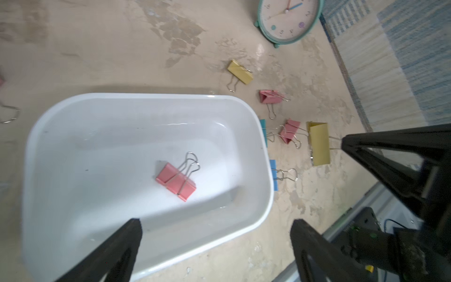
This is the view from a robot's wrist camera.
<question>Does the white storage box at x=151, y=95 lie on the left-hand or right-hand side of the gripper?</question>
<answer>left</answer>
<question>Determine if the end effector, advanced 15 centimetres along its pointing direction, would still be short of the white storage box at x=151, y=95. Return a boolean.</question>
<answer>False</answer>
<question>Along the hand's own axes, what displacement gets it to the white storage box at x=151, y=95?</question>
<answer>7.3 centimetres left, 4.8 centimetres up, 10.9 centimetres forward</answer>
